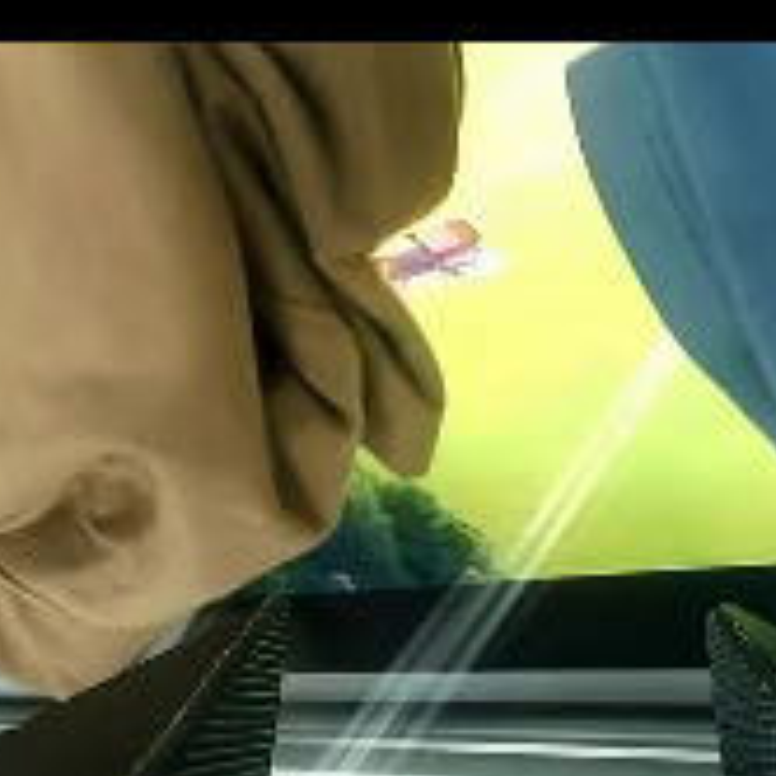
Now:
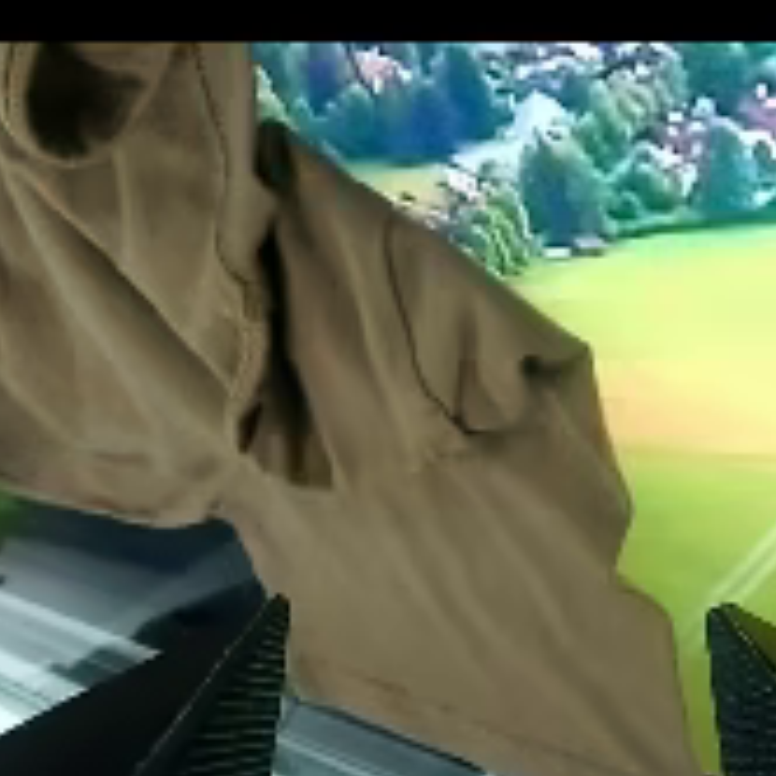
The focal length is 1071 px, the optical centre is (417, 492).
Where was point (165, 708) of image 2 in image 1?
on the gripper
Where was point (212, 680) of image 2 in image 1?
on the gripper
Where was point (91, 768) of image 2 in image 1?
on the gripper
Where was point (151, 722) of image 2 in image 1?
on the gripper
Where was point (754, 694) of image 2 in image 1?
on the gripper
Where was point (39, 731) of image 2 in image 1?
on the gripper
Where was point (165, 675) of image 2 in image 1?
on the gripper
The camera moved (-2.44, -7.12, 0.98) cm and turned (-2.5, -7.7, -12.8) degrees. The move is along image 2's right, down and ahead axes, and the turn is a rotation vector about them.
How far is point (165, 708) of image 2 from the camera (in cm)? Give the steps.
Same point in image 1: it moves with the camera, so can't triangulate
Depth by eye ≈ 13.5 cm
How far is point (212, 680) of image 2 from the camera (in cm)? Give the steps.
Same point in image 1: it moves with the camera, so can't triangulate
Depth by eye ≈ 14.5 cm
